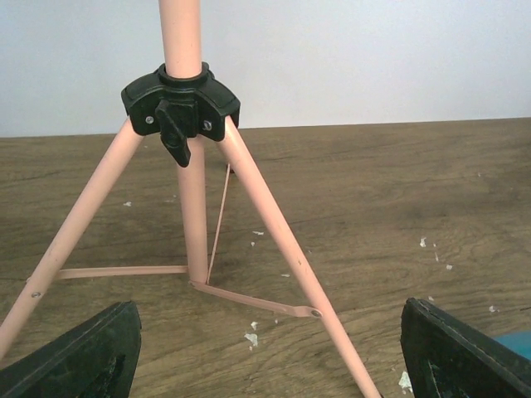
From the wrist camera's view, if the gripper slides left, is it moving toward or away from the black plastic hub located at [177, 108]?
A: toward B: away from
A
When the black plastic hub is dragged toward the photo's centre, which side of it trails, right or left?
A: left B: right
A
